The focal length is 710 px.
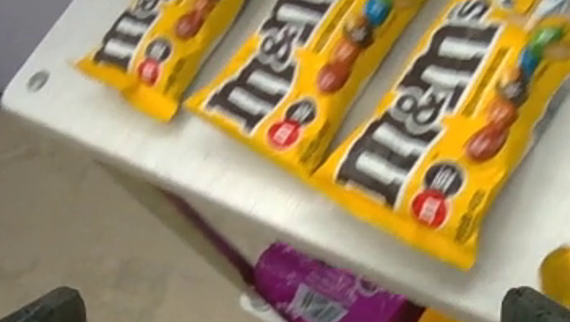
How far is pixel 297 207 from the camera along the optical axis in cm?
25.9

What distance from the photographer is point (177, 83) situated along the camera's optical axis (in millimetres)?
307

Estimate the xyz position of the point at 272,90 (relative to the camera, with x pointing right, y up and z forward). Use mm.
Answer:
(-5, 26, 273)

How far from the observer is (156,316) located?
0.69 m

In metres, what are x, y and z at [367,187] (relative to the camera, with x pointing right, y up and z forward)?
(0.027, -0.009, 0.233)

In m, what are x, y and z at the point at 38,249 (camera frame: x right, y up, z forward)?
(-0.284, -0.103, 0.810)

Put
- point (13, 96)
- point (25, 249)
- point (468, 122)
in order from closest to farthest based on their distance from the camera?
point (468, 122) → point (13, 96) → point (25, 249)

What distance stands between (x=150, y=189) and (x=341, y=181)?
8.72 inches

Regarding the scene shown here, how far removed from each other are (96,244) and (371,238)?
59.1 centimetres

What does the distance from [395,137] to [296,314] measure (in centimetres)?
30.4

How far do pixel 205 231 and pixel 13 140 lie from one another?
1.805ft

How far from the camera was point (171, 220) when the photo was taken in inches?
18.42

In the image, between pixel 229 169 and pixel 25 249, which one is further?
pixel 25 249

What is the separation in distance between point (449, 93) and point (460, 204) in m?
0.04

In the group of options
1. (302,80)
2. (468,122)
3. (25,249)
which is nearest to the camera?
(468,122)

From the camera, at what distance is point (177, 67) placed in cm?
30.8

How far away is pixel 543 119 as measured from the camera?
0.23 m

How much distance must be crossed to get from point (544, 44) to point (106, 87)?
0.664ft

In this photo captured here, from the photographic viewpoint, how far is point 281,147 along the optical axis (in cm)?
25.6

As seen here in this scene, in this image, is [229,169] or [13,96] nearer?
[229,169]

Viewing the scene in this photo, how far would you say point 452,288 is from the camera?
21.9 centimetres

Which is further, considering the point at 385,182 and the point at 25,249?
the point at 25,249

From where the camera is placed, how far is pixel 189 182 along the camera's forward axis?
0.944 feet
